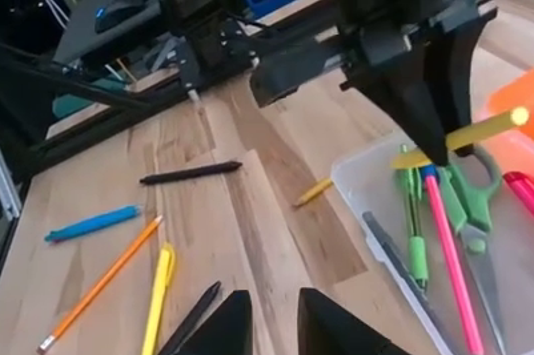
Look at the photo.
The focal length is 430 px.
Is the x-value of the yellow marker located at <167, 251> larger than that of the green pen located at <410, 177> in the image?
no
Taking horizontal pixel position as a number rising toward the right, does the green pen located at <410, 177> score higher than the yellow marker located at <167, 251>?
yes
